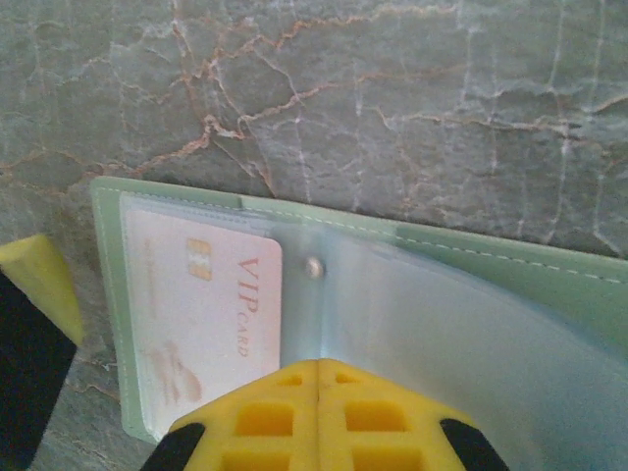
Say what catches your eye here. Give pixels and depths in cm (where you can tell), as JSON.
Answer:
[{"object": "small snap", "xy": [314, 267], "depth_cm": 10.2}, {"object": "clear sleeve", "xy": [432, 324]}, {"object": "card holder", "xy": [549, 285], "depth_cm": 7.6}]

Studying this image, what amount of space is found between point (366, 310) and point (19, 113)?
0.528 feet

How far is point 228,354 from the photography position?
0.124m

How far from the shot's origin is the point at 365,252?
0.093 meters

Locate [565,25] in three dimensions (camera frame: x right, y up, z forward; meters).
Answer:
(0.044, 0.037, 0.067)

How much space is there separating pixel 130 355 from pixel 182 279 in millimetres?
53

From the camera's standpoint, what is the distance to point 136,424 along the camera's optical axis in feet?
0.539

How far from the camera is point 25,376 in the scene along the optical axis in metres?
0.106

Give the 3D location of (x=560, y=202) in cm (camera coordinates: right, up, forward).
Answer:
(4.7, 0.6, 7.3)

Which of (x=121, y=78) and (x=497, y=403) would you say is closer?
(x=497, y=403)

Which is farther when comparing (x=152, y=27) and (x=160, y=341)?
(x=160, y=341)

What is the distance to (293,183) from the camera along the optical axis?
3.95 inches

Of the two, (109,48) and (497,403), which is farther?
(109,48)

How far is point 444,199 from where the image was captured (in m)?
0.083

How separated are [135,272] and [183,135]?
5.5 cm

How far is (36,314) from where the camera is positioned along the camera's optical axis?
111mm

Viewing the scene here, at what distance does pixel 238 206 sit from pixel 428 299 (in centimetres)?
5.7

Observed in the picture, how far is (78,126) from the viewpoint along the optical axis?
0.453ft
